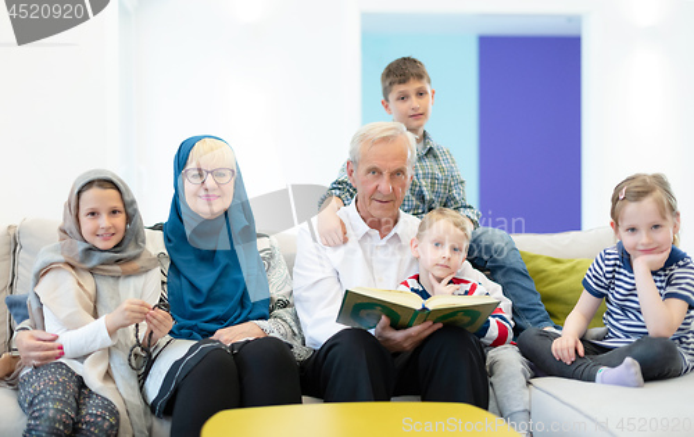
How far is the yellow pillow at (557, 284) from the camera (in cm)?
257.4
